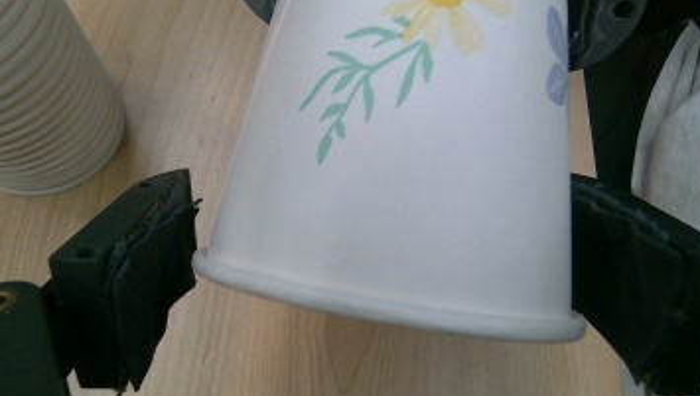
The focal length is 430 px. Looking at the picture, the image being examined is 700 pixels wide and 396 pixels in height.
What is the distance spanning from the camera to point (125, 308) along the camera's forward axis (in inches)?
2.54

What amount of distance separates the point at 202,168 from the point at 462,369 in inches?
5.87

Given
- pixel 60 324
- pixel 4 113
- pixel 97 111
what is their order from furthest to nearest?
1. pixel 97 111
2. pixel 4 113
3. pixel 60 324

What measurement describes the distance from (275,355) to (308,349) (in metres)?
0.014

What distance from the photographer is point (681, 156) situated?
0.702 feet

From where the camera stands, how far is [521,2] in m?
0.067

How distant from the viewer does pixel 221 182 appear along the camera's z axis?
0.658 ft

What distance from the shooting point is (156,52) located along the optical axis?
0.218m

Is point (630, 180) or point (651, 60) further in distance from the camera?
point (651, 60)

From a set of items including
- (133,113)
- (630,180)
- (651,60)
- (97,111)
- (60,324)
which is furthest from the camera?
(651,60)

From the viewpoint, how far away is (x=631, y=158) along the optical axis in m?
0.245

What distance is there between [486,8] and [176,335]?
0.551 ft

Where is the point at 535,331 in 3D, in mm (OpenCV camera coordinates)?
(25, 18, 61)

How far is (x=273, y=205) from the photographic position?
0.209 feet

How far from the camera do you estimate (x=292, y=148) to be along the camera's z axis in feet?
0.210

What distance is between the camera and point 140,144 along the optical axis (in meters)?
0.200

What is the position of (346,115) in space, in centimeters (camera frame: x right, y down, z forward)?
(-0.1, -1.2, 6.2)

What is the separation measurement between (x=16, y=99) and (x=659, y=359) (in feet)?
0.583

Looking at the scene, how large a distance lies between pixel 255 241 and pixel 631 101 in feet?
0.913

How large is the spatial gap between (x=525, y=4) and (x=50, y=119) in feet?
0.522

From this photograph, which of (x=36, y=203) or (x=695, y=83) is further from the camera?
(x=695, y=83)

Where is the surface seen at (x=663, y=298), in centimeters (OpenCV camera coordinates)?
(4.8, 1.5, 6.8)

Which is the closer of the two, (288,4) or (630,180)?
(288,4)
